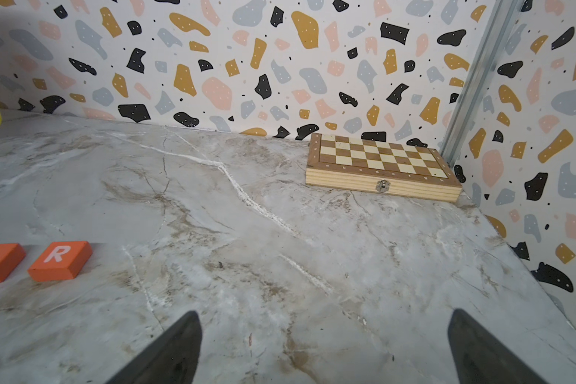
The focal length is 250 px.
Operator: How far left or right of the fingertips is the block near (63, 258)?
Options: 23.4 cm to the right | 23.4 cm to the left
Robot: 23.4 cm to the left
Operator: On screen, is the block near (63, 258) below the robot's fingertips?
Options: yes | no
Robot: no
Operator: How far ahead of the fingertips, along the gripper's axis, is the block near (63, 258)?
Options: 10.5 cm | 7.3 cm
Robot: 10.5 cm
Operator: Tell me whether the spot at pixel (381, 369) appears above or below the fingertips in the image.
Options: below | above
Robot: below
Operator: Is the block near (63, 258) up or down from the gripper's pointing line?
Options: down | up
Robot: down
